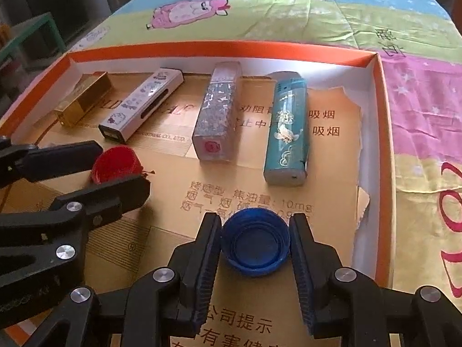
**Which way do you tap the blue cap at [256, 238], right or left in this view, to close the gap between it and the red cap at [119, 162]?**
left

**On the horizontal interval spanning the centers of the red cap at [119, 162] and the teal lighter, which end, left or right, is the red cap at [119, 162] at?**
left

